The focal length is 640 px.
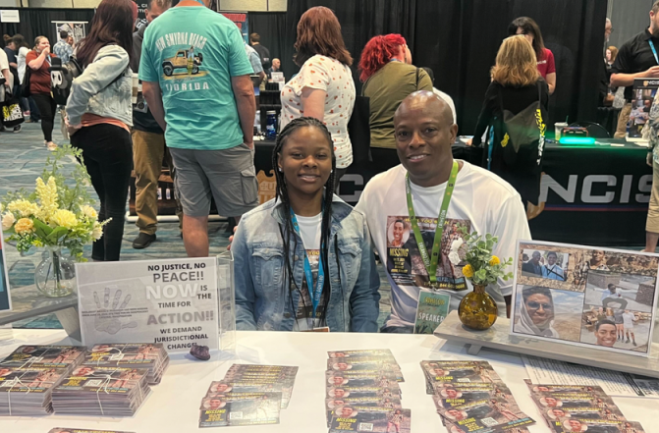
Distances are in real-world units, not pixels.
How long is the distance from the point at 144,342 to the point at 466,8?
532cm

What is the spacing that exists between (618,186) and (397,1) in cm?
270

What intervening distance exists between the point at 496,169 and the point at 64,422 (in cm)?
328

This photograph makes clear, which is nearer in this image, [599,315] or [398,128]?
[599,315]

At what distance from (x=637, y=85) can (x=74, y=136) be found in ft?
13.4

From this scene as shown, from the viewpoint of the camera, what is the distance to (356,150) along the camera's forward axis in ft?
14.0

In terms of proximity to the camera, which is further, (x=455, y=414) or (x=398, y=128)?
(x=398, y=128)

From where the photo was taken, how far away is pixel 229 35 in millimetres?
2995

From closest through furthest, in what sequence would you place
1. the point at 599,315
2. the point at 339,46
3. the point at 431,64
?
the point at 599,315 < the point at 339,46 < the point at 431,64

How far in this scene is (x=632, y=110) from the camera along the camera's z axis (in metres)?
4.89

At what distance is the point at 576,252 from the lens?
140 cm

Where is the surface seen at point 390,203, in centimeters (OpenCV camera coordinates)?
(18, -4, 193)

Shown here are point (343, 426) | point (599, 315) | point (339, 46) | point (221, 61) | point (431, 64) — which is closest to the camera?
point (343, 426)

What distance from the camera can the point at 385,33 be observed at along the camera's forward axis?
6057 mm

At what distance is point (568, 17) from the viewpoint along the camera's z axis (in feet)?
19.5

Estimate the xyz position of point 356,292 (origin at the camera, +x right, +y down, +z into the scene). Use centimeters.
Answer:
(8, 22, 188)

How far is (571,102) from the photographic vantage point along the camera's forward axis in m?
6.09

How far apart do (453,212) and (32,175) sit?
239 inches

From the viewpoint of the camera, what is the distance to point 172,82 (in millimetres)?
3038

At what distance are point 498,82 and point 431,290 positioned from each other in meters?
2.38

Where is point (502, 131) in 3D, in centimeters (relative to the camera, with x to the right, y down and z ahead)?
(105, -52, 389)

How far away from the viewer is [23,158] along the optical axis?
8.08 metres

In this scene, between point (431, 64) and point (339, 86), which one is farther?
point (431, 64)
